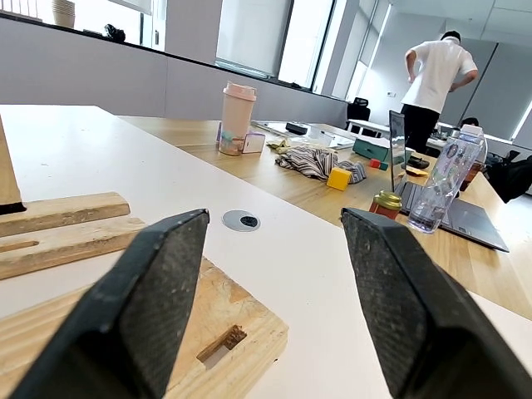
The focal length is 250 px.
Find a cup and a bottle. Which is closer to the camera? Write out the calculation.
Cup: pixel (235, 120), depth ≈ 68.2 cm
Bottle: pixel (445, 185), depth ≈ 50.7 cm
Compare the depths: 50.7 < 68.2
Answer: bottle
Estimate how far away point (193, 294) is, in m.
0.088
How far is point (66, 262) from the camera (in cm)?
24.6
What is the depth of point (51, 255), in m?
0.236
